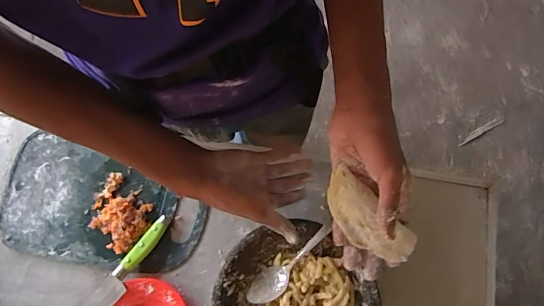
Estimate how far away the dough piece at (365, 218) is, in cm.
37.4
